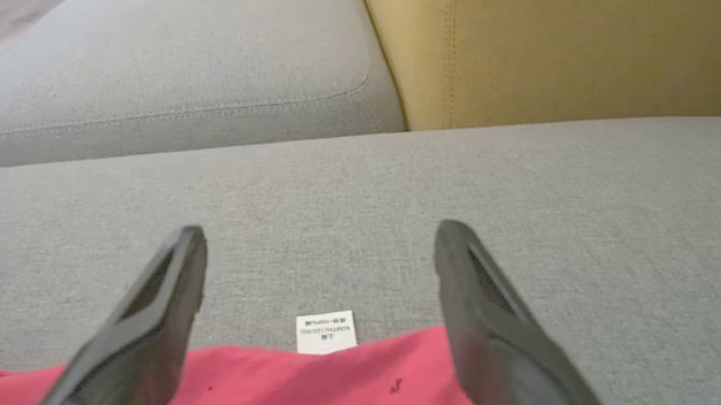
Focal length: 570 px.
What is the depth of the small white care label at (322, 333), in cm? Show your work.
True size ≈ 2.6 cm
Opposite edges: (296, 336), (355, 330)
Size in the image = sqrt((355 - 296)^2 + (336 - 330)^2) = 59 px
Depth = focal length * true size / size in the image = 570 * 2.6 / 59 = 25.1 cm
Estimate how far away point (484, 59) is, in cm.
51.4
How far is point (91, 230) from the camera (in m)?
0.336
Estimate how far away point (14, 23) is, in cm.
237.9
